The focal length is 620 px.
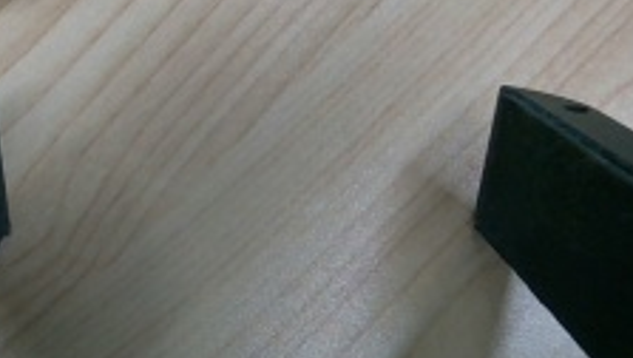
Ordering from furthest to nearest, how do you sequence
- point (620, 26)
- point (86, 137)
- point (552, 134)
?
point (620, 26)
point (86, 137)
point (552, 134)

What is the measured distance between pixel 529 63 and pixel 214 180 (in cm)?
6.4

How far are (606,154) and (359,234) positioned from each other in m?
0.042

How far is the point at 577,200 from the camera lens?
0.251ft

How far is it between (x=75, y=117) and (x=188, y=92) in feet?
0.068

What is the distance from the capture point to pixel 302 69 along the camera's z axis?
4.51 inches

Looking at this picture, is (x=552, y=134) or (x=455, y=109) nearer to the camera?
(x=552, y=134)

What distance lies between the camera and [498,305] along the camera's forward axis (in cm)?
10.5

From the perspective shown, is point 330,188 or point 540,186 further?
point 330,188

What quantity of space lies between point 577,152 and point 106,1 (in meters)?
0.084

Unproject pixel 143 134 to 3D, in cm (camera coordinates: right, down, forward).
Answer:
(-3.0, -0.8, 10.4)

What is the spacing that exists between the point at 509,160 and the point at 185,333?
2.08 inches

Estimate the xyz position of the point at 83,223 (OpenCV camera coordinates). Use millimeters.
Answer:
(-38, 7, 97)

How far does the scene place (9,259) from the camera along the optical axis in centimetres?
9.2

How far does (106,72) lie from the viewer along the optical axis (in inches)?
4.22

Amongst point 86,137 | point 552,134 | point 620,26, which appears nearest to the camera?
point 552,134

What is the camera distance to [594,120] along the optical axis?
0.082m

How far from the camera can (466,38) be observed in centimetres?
12.3

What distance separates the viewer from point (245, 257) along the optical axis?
3.94 inches

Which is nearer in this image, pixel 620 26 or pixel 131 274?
pixel 131 274

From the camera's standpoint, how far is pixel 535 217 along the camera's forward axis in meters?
0.085

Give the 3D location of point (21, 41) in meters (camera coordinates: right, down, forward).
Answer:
(-0.055, -0.026, 0.106)

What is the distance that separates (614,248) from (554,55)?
63mm
